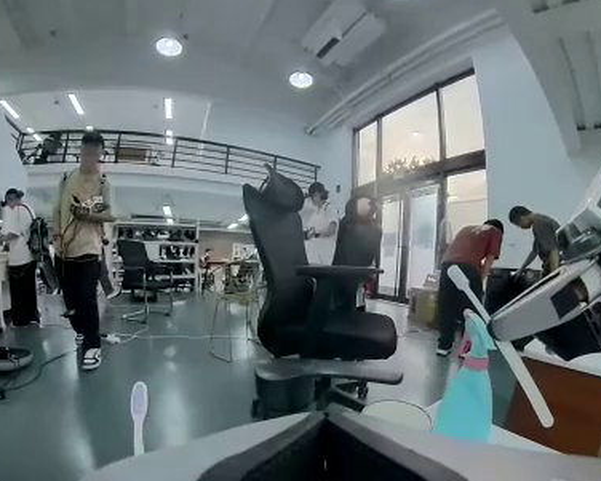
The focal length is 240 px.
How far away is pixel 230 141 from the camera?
19.780 feet

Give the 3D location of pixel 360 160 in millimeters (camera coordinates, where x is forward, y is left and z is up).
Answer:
(5948, -1451, 2020)

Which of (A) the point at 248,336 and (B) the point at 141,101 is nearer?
(A) the point at 248,336

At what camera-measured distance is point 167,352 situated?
1632 mm

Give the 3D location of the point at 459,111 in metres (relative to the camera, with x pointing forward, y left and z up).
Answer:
(3.704, -2.721, 2.441)

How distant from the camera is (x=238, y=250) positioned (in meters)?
6.865

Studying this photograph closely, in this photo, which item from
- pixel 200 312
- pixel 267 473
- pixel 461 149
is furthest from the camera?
pixel 461 149

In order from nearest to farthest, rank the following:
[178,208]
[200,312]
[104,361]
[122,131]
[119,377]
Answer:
[119,377] < [104,361] < [200,312] < [122,131] < [178,208]

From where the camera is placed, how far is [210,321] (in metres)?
2.638

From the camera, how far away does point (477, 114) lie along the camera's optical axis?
11.139 ft

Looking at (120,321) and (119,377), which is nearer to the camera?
(119,377)

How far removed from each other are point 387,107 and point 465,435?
627.5 centimetres

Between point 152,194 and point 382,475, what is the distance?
6.315 metres

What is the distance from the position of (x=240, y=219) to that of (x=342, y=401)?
643.4 centimetres

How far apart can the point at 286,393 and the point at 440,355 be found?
7.414 feet

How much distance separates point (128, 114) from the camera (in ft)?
17.914

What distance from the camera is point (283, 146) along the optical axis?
21.344ft

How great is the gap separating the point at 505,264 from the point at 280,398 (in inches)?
144.39

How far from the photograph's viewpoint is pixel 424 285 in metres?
3.415

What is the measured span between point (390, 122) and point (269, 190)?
5353 millimetres

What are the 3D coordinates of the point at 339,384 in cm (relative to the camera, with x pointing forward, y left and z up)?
(101.0, -18.5, -68.7)

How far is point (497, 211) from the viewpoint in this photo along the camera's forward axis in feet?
9.171
